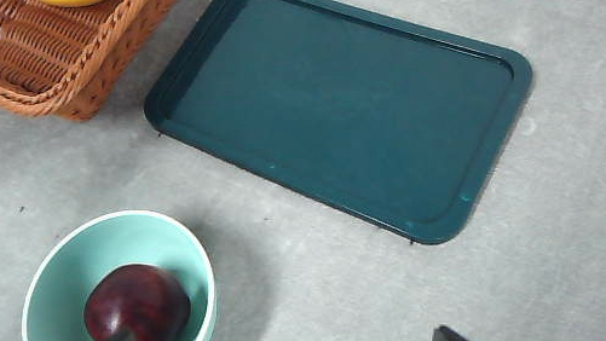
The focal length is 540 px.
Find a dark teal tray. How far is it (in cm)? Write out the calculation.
Location: (340, 102)
Edges: (190, 31), (497, 160)
Span in the image = sqrt((497 - 190)^2 + (160 - 31)^2) = 333 px
Physical span: about 27.1 cm
Distance from the camera = focal length * physical span / span in the image = 540 * 27.1 / 333 = 43.9 cm
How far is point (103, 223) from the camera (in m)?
0.363
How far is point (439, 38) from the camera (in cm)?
41.6
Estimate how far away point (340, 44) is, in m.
0.437
